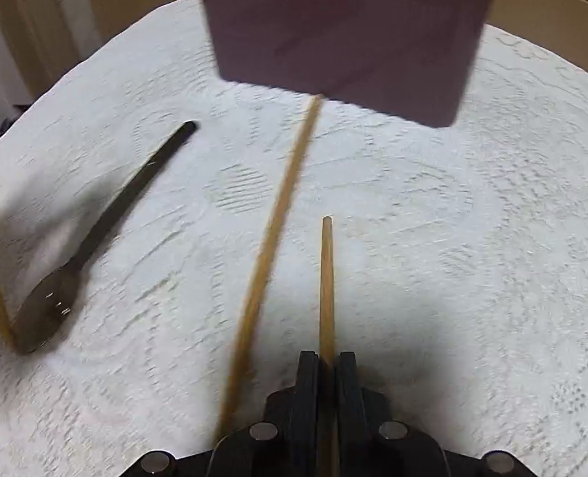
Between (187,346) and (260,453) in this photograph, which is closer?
(260,453)

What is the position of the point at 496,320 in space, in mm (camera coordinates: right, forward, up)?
(82, 123, -33)

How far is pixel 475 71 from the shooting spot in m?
0.235

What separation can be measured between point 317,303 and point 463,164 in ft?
0.375

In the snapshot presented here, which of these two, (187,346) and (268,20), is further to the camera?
(268,20)

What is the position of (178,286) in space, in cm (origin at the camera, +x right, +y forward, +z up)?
(-5.1, 14.7, -2.0)

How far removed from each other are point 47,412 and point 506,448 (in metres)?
0.192

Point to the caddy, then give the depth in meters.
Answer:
(346, 26), 0.169 meters

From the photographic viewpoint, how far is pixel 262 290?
0.142m

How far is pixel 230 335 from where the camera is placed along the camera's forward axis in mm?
132

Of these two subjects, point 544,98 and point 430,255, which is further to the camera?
point 544,98

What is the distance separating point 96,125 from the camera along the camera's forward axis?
236 millimetres

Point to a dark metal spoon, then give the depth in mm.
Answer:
(112, 220), 173 mm

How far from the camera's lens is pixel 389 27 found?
0.158 m

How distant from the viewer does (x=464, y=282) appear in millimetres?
135

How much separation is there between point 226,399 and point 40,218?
0.567ft

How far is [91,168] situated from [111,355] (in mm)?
135

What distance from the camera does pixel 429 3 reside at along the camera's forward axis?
13.6 centimetres

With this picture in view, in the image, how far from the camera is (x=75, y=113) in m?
0.257
